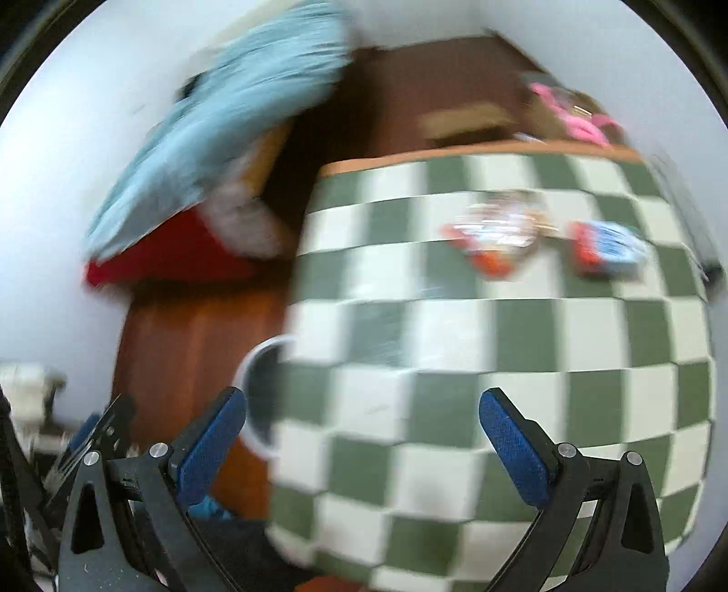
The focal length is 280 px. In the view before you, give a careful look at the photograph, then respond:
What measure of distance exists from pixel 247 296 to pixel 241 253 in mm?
257

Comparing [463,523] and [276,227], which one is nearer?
[463,523]

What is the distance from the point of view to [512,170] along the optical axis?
0.295 metres

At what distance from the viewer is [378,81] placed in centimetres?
133.0

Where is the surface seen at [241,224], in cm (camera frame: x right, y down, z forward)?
(-31.1, -22.0, 65.6)

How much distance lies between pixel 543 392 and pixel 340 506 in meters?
0.227

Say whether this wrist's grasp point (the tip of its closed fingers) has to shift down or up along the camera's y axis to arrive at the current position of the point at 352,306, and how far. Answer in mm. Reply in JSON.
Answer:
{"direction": "up", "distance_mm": 40}

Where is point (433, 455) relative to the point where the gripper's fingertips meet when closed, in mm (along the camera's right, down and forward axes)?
(64, 96, 97)

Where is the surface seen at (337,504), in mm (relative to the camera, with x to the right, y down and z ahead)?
(-26, 200, 238)

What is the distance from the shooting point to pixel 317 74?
720mm

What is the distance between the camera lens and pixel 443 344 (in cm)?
26.0

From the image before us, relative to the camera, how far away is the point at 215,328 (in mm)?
1015

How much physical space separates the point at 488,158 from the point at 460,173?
52mm

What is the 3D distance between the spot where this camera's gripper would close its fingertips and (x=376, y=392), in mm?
147

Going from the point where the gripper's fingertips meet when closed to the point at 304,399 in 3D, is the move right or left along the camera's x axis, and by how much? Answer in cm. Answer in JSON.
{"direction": "left", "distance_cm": 6.5}

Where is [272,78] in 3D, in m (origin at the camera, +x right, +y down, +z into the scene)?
(-0.283, -0.729, 0.627)

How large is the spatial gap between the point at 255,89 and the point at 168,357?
1.179 m

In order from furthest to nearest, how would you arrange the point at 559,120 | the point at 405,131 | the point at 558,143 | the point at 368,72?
the point at 368,72
the point at 405,131
the point at 559,120
the point at 558,143

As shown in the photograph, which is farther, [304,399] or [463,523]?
[304,399]

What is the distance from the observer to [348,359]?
11.51 inches

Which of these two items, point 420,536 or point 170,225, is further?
point 170,225

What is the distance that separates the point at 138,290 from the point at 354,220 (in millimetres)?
1825

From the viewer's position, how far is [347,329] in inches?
12.04

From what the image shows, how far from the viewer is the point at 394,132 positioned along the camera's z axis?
1051 mm

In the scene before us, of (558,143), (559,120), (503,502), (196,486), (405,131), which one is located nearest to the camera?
(196,486)

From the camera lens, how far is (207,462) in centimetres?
7.1

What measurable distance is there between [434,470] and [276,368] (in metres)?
0.462
